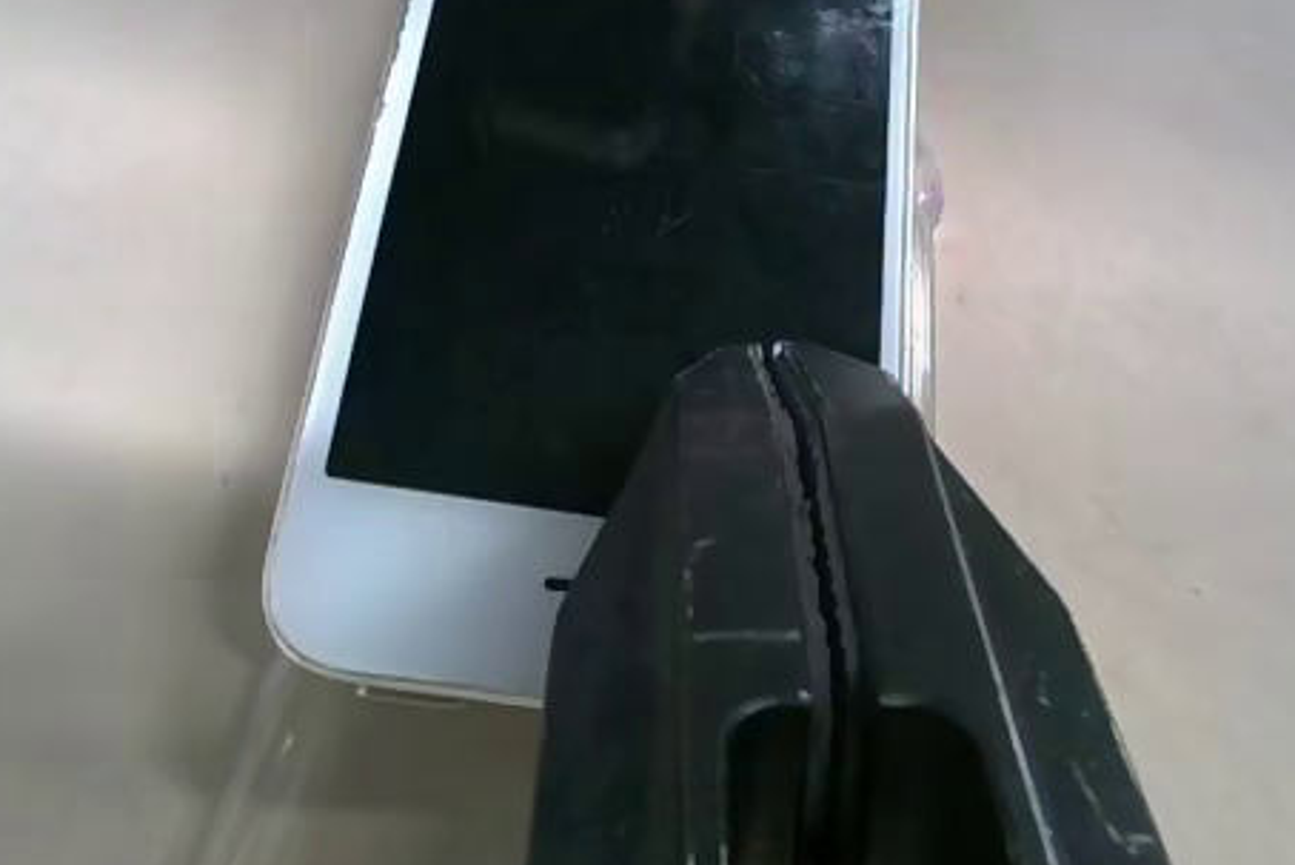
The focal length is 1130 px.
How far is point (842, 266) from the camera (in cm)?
10.8
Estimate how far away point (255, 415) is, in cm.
10.1
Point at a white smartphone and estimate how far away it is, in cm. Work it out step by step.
Pixel: (643, 149)
Edge pixels: (369, 158), (907, 289)
Apparent size = sqrt((907 - 369)**2 + (289 - 158)**2) = 554 px
Real size ~ 5.2 cm
Distance from the camera = focal length * real size / apparent size = 1130 * 5.2 / 554 = 10.6 cm
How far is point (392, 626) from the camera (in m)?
0.088
